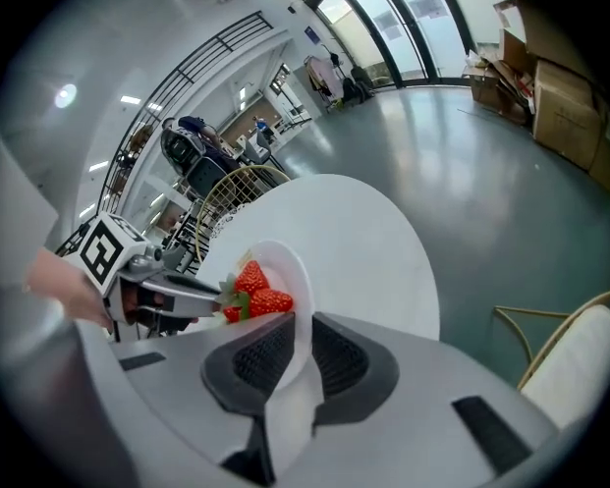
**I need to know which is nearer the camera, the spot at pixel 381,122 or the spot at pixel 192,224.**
the spot at pixel 381,122

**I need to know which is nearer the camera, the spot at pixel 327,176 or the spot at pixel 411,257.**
the spot at pixel 411,257

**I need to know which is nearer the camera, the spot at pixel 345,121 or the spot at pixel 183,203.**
the spot at pixel 345,121

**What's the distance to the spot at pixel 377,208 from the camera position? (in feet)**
about 0.5 ft

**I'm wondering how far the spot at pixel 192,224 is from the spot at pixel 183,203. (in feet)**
about 7.3 ft

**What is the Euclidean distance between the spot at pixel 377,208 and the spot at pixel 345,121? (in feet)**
about 10.6 ft

